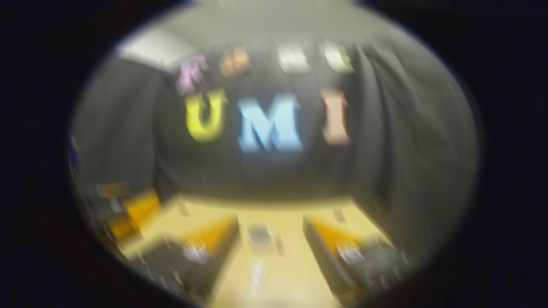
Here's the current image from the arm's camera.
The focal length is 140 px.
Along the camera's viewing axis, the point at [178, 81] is 74.3 cm out.
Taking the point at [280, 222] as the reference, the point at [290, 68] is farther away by 13.0 cm.
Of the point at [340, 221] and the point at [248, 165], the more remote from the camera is the point at [248, 165].
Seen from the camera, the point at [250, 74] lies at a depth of 73.3 cm.
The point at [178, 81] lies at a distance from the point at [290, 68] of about 89.3 cm.
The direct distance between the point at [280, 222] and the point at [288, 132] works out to 52.2 cm.
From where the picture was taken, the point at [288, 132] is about 72.7 cm away.
